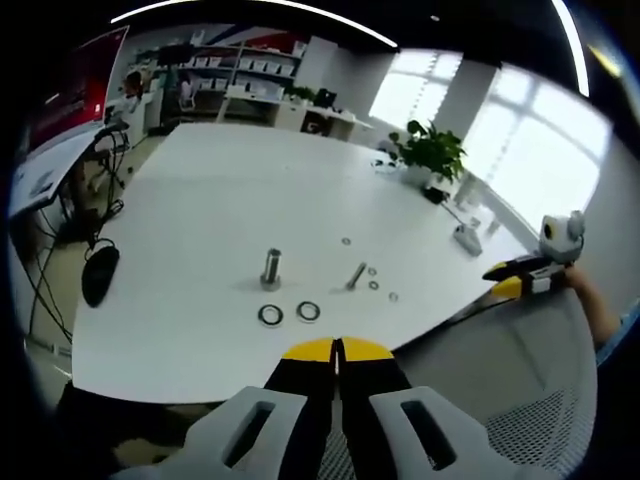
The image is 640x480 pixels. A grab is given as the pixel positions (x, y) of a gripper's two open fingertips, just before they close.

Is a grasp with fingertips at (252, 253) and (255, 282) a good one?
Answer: No

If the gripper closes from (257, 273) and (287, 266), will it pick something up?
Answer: Yes

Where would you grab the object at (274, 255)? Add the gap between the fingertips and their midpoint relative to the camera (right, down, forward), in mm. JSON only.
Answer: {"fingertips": [[258, 267], [286, 270]], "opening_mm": 41, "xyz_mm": [-86, 35, 294]}

